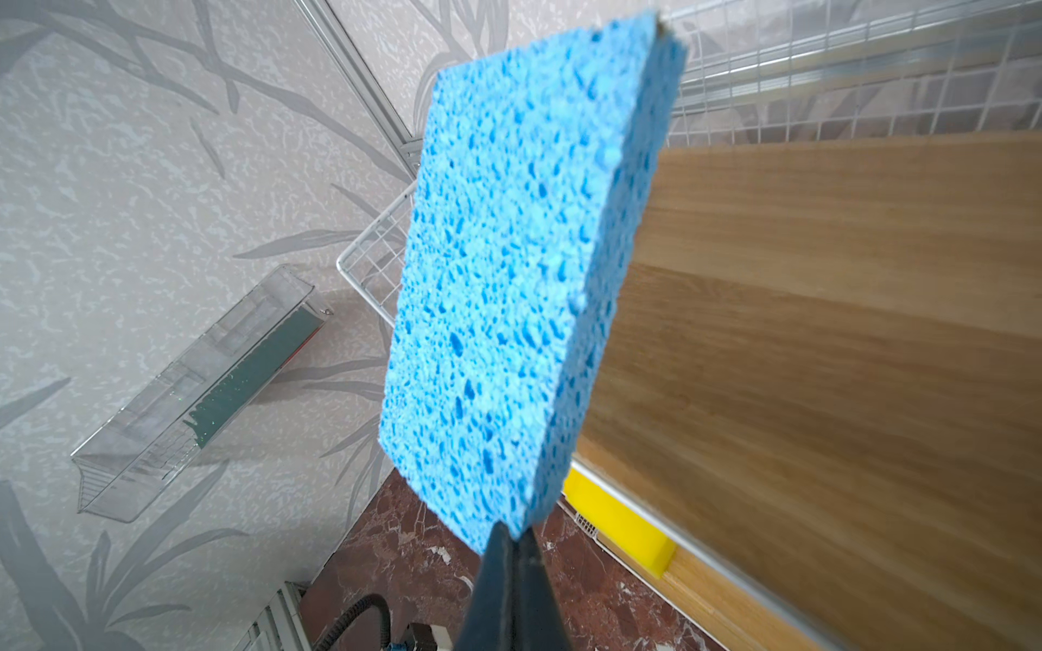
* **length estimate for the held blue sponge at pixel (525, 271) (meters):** 0.12
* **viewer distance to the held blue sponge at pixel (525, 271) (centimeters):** 8
